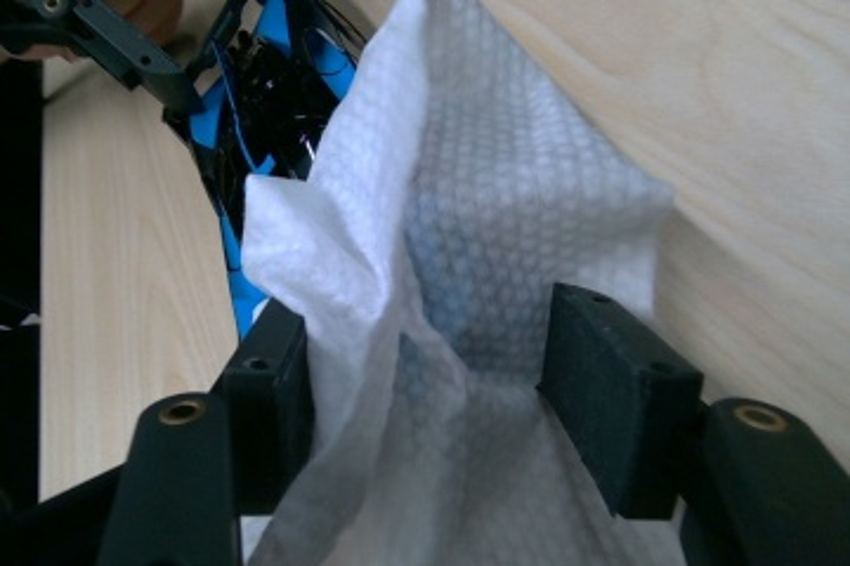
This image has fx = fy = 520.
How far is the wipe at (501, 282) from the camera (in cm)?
9.3
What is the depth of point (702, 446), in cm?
6.0
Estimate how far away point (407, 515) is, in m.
0.085
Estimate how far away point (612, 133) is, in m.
0.125
